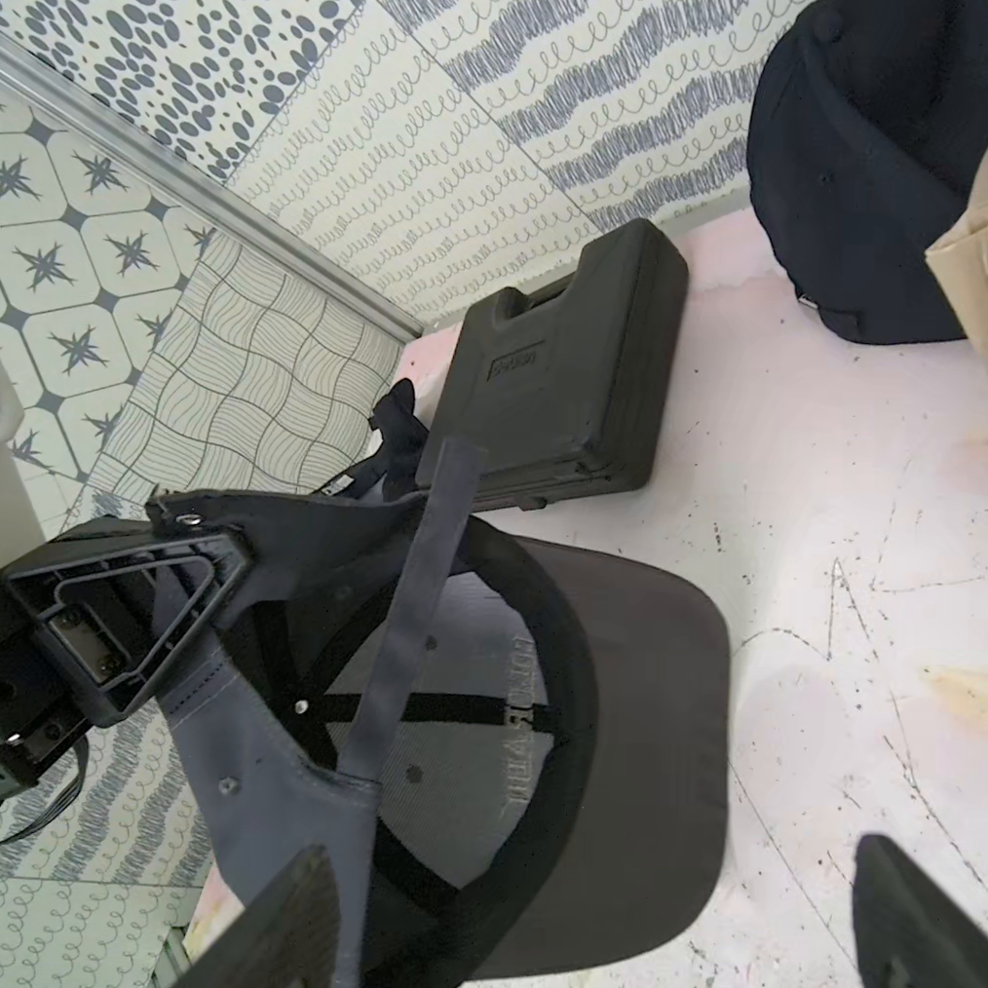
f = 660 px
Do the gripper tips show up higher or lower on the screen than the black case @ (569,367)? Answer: lower
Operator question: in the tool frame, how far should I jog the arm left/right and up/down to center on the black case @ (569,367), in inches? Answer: left: 0.6 and down: 1.6
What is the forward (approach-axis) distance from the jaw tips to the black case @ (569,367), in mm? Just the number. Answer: 400
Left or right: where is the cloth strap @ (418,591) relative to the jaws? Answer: left
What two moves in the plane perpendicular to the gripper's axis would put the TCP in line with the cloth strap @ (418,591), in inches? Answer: left: 2.4 and down: 1.6
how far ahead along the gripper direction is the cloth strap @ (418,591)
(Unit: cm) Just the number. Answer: 13.0
